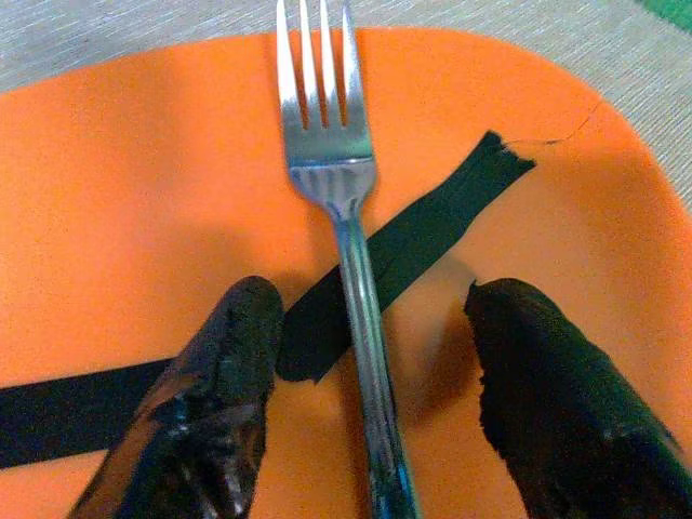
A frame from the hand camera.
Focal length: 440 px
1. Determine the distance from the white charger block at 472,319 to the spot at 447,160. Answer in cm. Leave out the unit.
Not in this picture.
